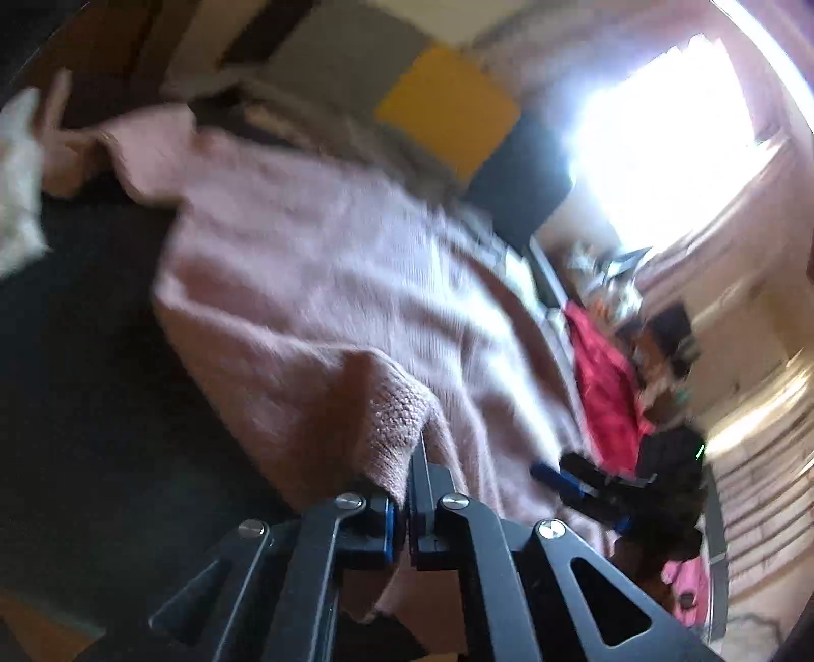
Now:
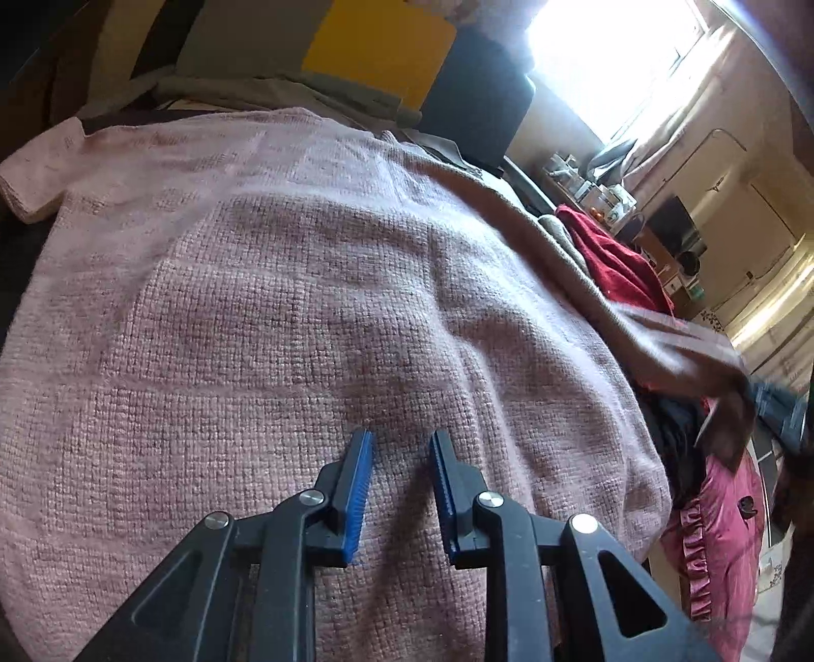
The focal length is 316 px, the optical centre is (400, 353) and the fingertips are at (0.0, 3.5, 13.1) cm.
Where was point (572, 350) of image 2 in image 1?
[541, 429]
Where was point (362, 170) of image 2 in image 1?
[422, 258]
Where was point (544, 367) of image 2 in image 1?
[518, 438]
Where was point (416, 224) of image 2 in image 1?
[457, 318]
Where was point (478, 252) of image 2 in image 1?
[493, 344]
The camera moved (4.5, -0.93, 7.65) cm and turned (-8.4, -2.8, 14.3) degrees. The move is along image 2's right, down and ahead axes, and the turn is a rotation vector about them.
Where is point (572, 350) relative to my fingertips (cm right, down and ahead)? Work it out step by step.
In image 1: (541, 429)
Lens distortion: too large to triangulate
Estimated depth ~ 21.8 cm
Right of the camera ~ 13.3 cm
Down from the camera ~ -0.2 cm
Offset = (right, down, depth) - fingertips = (13.3, -0.2, 21.8) - (0.0, 3.5, 13.1) = (13.3, -3.7, 8.7) cm
Between the fingers? no
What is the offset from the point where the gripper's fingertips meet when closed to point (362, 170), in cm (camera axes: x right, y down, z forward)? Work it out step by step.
In image 1: (422, 258)
Lens distortion: too large to triangulate
Estimated depth ~ 26.2 cm
Right of the camera ~ -3.5 cm
Down from the camera ~ -17.4 cm
Offset = (right, down, depth) - fingertips = (-3.5, -17.4, 26.2) - (0.0, 3.5, 13.1) = (-3.5, -20.9, 13.1) cm
Between the fingers? no
